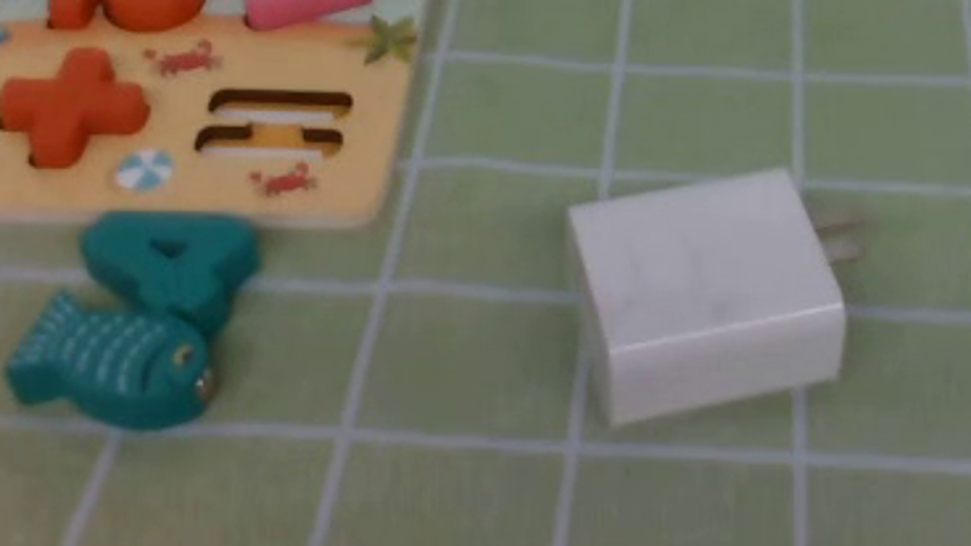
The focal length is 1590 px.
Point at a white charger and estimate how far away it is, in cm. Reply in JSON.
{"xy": [705, 294], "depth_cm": 34.8}
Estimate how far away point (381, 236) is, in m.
0.382
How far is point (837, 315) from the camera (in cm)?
34.9
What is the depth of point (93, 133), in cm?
39.4
